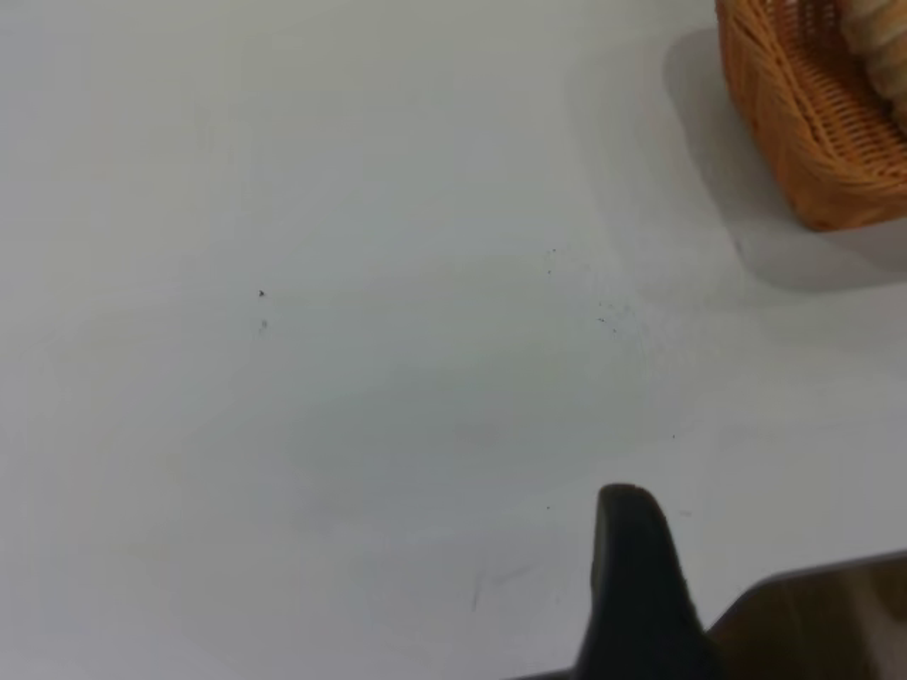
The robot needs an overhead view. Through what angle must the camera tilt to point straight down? 27°.
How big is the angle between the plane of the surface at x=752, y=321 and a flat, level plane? 0°.
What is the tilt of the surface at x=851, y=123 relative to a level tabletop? 5°.
